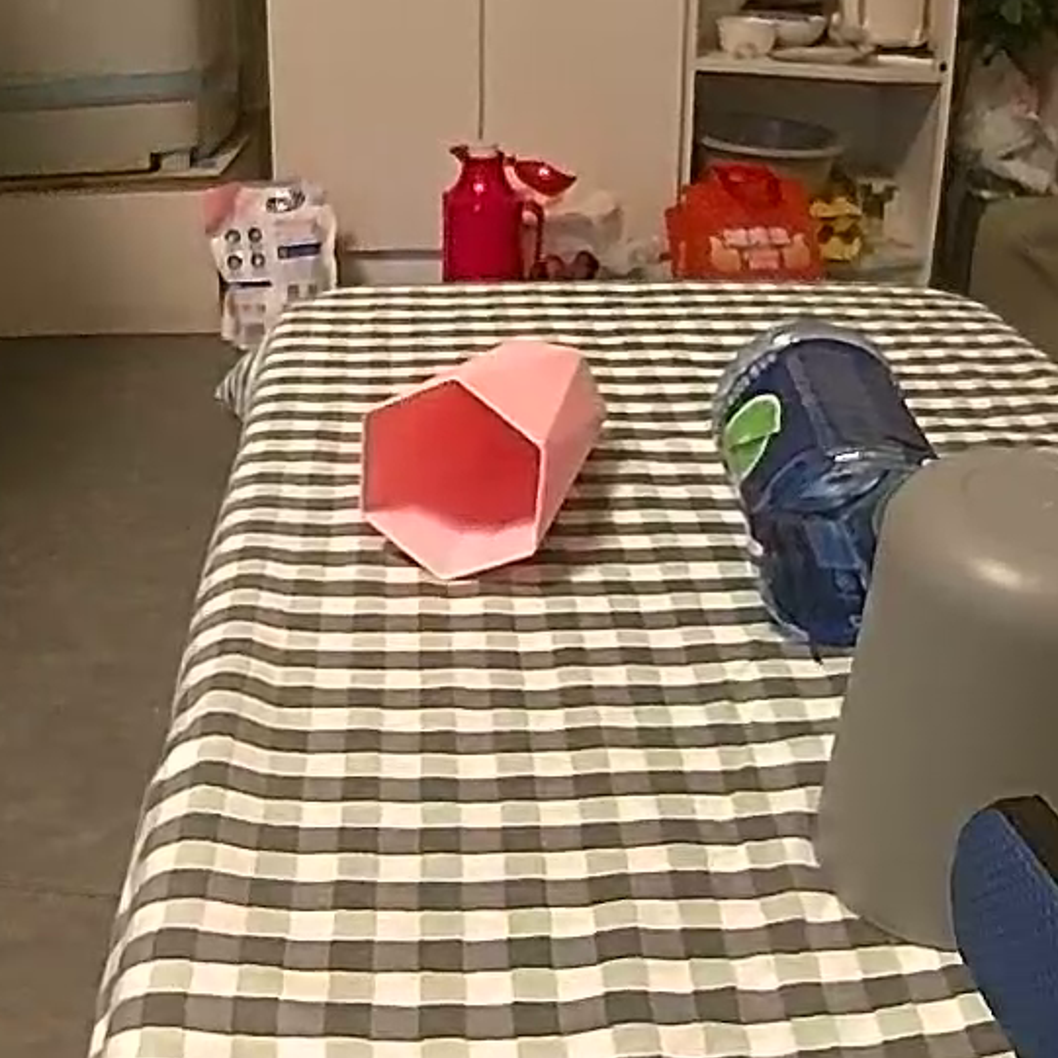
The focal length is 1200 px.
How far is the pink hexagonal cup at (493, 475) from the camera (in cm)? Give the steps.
True size ≈ 6.9 cm
Edge pixels: (442, 373), (534, 556)
Size in the image = √((534 - 442)² + (556 - 373)²) = 205 px
Depth = focal length · true size / size in the image = 1200 · 6.9 / 205 = 40.4 cm
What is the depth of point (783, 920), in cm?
26.1
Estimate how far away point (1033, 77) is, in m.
2.096
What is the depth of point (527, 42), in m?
1.888
